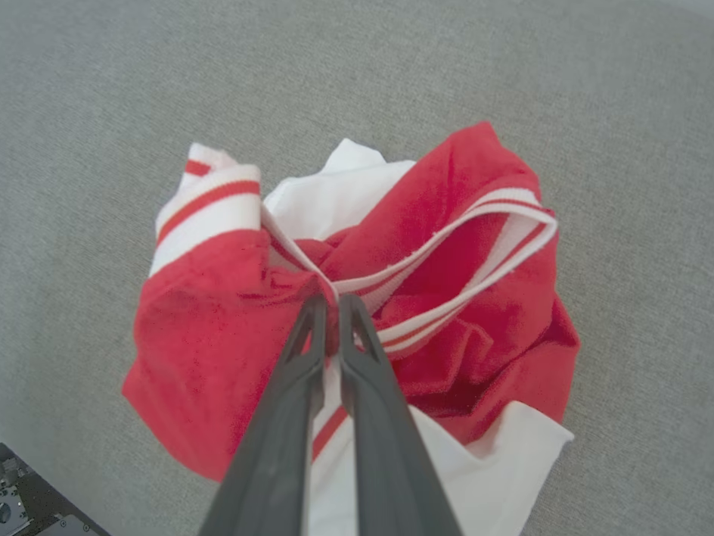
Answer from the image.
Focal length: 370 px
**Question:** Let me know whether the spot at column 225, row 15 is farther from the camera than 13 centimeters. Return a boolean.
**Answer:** True

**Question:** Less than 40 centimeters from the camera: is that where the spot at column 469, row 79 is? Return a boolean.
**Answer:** True

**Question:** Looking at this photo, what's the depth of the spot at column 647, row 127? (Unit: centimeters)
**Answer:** 22.1 centimeters, roughly.

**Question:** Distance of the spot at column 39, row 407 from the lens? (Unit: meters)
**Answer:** Around 0.232 meters.

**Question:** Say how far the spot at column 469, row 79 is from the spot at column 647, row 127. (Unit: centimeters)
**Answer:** My estimate is 10.7 centimeters.

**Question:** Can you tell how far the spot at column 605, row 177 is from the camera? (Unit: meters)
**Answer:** 0.213 meters.

